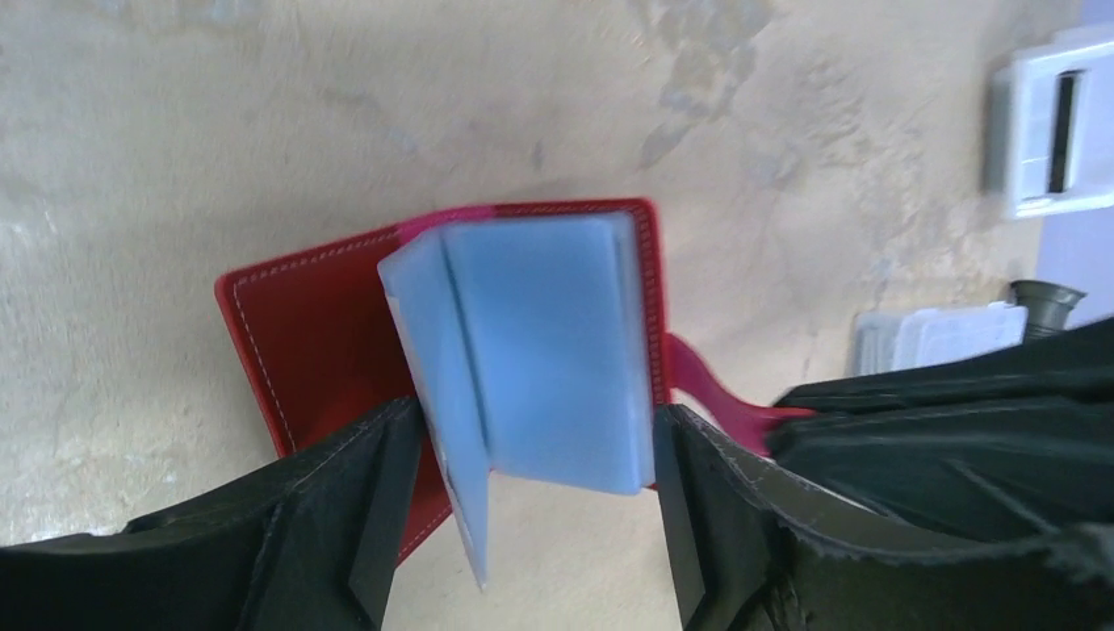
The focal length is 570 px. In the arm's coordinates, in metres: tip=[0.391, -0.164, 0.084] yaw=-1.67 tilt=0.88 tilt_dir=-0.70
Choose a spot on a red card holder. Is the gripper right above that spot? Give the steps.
Red card holder: at (304, 301)
Where the gripper would land: (470, 381)
Gap right in the picture ~ -0.046 m
Gap up in the picture ~ 0.029 m
Picture right, in the arm's axes = (cos(yaw), sin(yaw)) = (cos(-1.67), sin(-1.67)) = (-0.099, -0.995)
Picture up, in the arm's axes = (-sin(yaw), cos(yaw)) = (0.995, -0.099)
Move = gap right * picture right + gap up * picture up = -0.046 * (-0.099, -0.995) + 0.029 * (0.995, -0.099) = (0.033, 0.043) m
Target = tip + move = (0.391, -0.164) + (0.033, 0.043) = (0.424, -0.121) m
Length of the move = sqrt(0.033**2 + 0.043**2) = 0.054 m
Lined up (within 0.02 m)? 0.054 >= 0.02, so no
